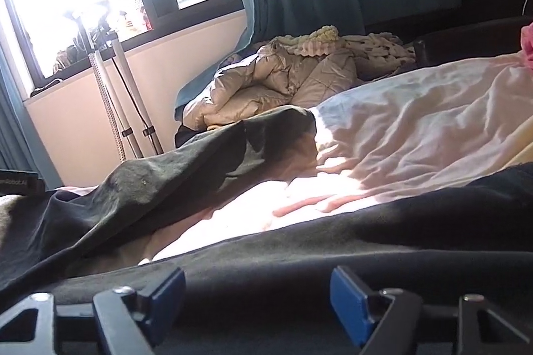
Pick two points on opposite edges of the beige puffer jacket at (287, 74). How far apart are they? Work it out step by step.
True size ≈ 53.8 cm
Endpoints: (199, 94), (353, 60)
Apparent size = √((353 - 199)² + (94 - 60)²) = 158 px
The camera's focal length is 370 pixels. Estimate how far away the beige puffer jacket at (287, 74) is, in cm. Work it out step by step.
Distance from the camera = focal length · true size / apparent size = 370 · 53.8 / 158 = 126.0 cm
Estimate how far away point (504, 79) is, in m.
0.498
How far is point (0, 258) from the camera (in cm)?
39.5
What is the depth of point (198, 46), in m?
1.638
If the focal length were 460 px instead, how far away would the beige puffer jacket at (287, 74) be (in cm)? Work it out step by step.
Distance from the camera = focal length · true size / apparent size = 460 · 53.8 / 158 = 156.6 cm
